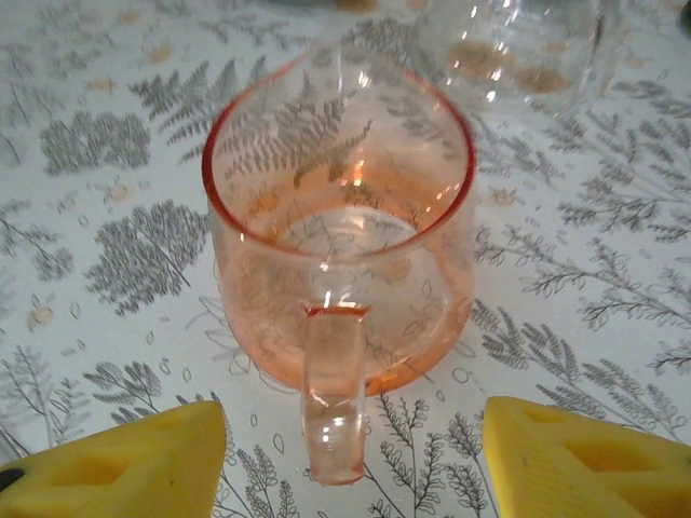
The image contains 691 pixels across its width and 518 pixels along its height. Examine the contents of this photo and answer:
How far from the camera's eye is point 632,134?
0.760 ft

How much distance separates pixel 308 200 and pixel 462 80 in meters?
0.131

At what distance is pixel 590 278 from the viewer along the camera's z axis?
7.38 inches

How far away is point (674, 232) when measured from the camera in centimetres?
19.9

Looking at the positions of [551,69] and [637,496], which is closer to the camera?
[637,496]

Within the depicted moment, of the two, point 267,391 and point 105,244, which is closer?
point 267,391

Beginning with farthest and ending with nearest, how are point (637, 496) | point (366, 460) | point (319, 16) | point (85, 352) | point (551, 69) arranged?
point (319, 16) > point (551, 69) > point (85, 352) > point (366, 460) > point (637, 496)

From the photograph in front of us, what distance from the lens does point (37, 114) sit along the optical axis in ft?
0.846

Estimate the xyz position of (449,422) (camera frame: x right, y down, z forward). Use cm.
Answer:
(3.8, 6.2, 15.9)

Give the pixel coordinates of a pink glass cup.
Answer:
(340, 227)

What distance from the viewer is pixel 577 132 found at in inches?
9.22

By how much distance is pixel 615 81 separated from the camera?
0.255 meters

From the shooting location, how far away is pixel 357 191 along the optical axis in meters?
0.216

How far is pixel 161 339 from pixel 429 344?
4.46 inches

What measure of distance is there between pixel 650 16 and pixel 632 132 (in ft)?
0.402

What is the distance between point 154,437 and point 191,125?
0.704 ft

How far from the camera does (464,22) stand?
11.51 inches

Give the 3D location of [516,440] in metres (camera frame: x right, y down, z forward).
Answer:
(0.031, 0.034, 0.077)
